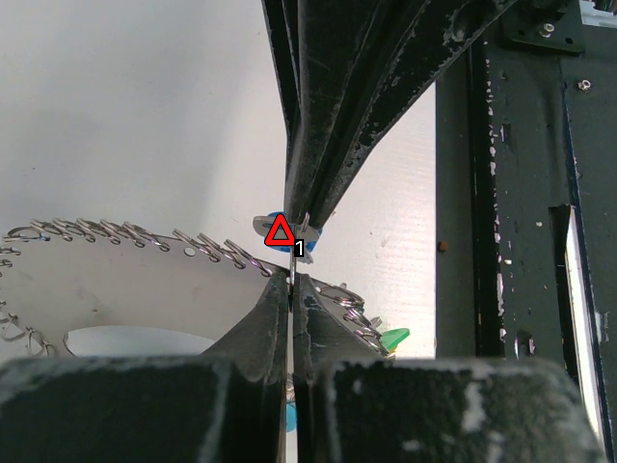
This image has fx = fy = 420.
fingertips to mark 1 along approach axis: 1.2 cm
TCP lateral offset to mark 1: 0.4 cm to the left
